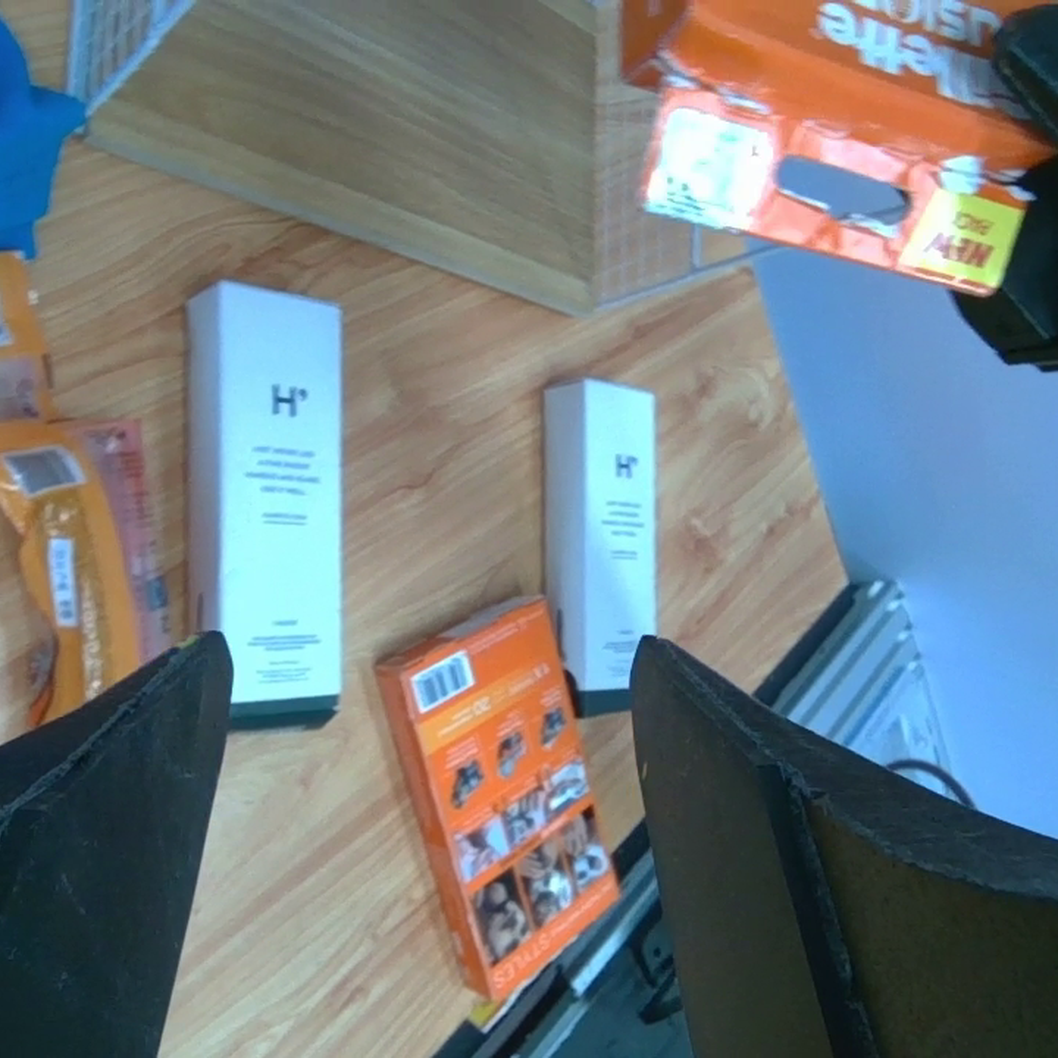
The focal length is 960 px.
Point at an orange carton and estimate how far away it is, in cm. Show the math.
Location: (475, 695)
Edges: (457, 626), (550, 961)
Size in the image = √((550 − 457)² + (961 − 626)²) = 348 px
Real size ≈ 18.0 cm
Distance = focal length × real size ÷ size in the image = 960 × 18.0 ÷ 348 = 49.7 cm
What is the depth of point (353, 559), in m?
0.446
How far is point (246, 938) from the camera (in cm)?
40.3
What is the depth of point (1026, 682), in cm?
74.6
